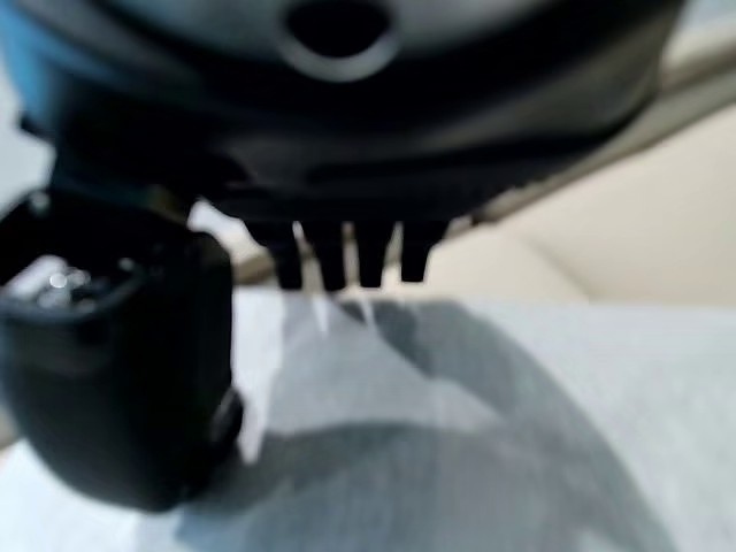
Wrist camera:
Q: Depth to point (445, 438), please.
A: 0.106 m.
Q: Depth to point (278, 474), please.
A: 0.105 m.
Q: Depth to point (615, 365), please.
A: 0.111 m.
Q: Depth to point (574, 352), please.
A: 0.115 m.
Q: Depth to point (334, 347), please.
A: 0.131 m.
